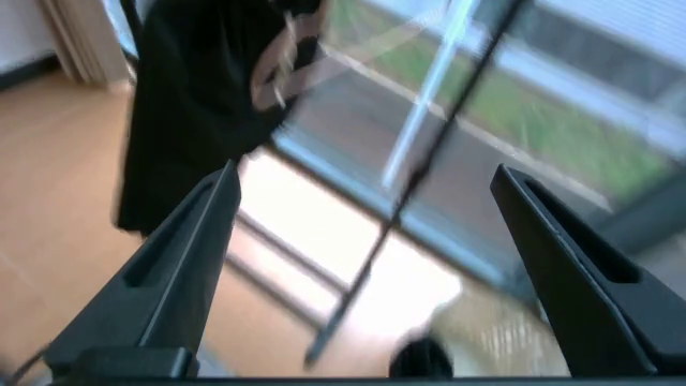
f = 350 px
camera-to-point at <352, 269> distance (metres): 1.3
